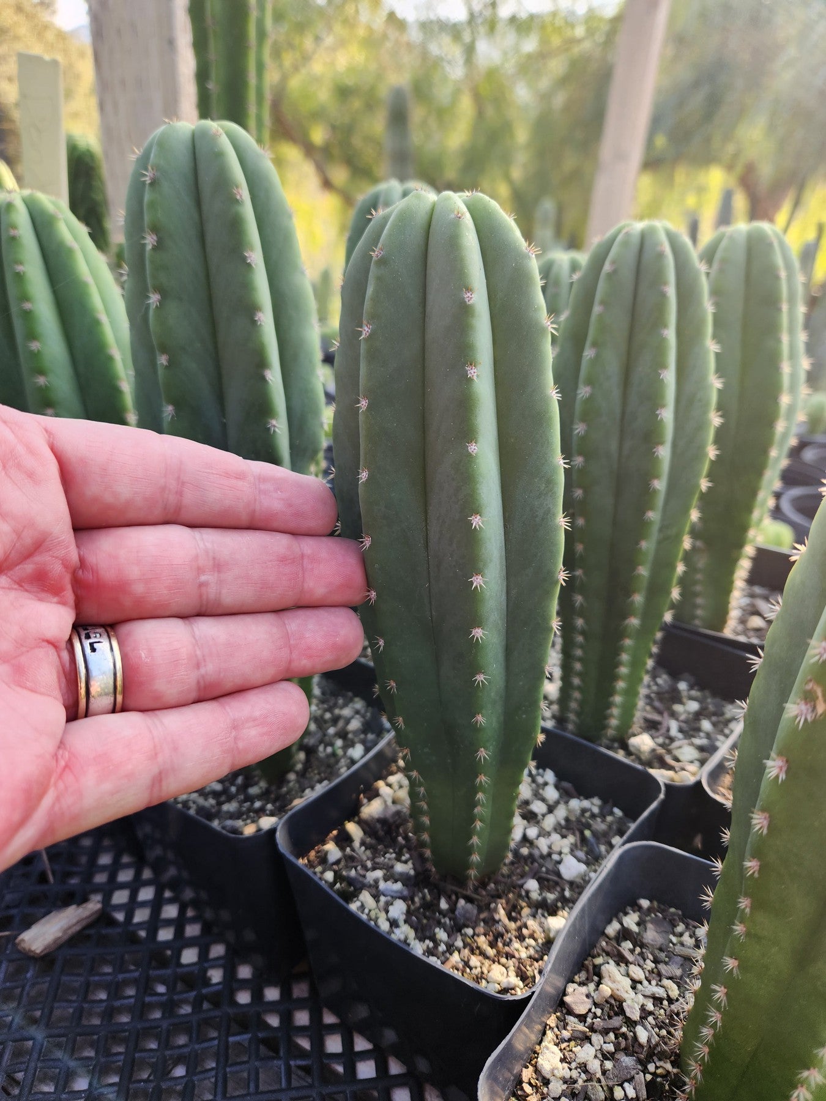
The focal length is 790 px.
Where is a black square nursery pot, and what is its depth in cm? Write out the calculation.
Location: (236, 869)
Edge pixels: (212, 926), (355, 662)
Size in pixels = sqrt((355 - 212)**2 + (926 - 662)**2) = 300 px
Real size ~ 9.5 cm
Distance = focal length * real size / size in pixels = 790 * 9.5 / 300 = 25.0 cm
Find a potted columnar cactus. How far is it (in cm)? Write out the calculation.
Location: (238, 405)
Edge pixels: (205, 121), (258, 960)
Size in pixels = sqrt((258 - 205)**2 + (960 - 121)**2) = 841 px
Real size ~ 25.8 cm
Distance = focal length * real size / size in pixels = 790 * 25.8 / 841 = 24.2 cm
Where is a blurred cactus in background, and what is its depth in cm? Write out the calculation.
Location: (629, 460)
Edge pixels: (602, 737), (651, 222)
Size in pixels = sqrt((651 - 602)**2 + (737 - 222)**2) = 517 px
Real size ~ 18.2 cm
Distance = focal length * real size / size in pixels = 790 * 18.2 / 517 = 27.8 cm
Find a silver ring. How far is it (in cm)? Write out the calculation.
Location: (97, 671)
Edge pixels: (93, 627), (101, 714)
Size in pixels = sqrt((101 - 93)**2 + (714 - 627)**2) = 87 px
Real size ~ 2.3 cm
Distance = focal length * real size / size in pixels = 790 * 2.3 / 87 = 20.9 cm
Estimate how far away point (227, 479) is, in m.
0.23
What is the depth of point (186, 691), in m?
0.22
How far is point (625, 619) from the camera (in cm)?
29.1
